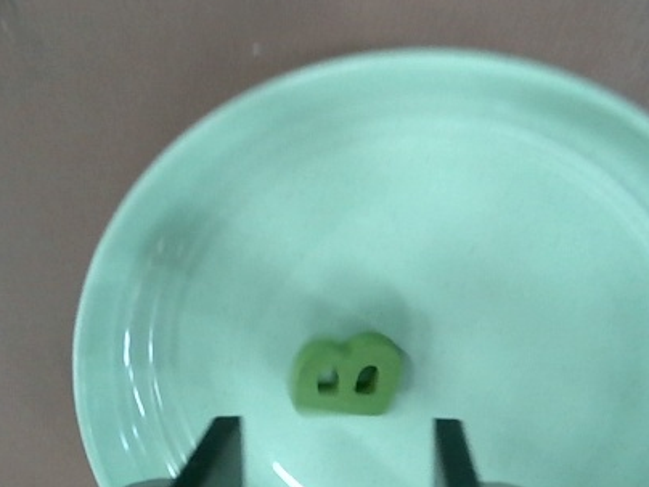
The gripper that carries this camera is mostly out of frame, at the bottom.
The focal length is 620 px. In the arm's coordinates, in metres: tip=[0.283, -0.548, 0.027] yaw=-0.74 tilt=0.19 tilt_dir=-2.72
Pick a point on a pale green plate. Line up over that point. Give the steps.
Pale green plate: pixel (579, 291)
Where the gripper would land: (346, 421)
Gap right in the picture ≈ 0.068 m
Gap up in the picture ≈ 0.040 m
Picture right, in the arm's axes = (cos(yaw), sin(yaw)) = (cos(-0.74), sin(-0.74)) = (0.738, -0.674)
Picture up, in the arm's axes = (-sin(yaw), cos(yaw)) = (0.674, 0.738)
Move = gap right × picture right + gap up × picture up = 0.068 × (0.738, -0.674) + 0.040 × (0.674, 0.738) = (0.077, -0.016) m
Target = tip + move = (0.283, -0.548) + (0.077, -0.016) = (0.360, -0.564) m
Distance to move = √(0.077² + (-0.016)²) = 0.079 m
Already lined up (within 0.02 m)? 0.079 ≥ 0.02, so no
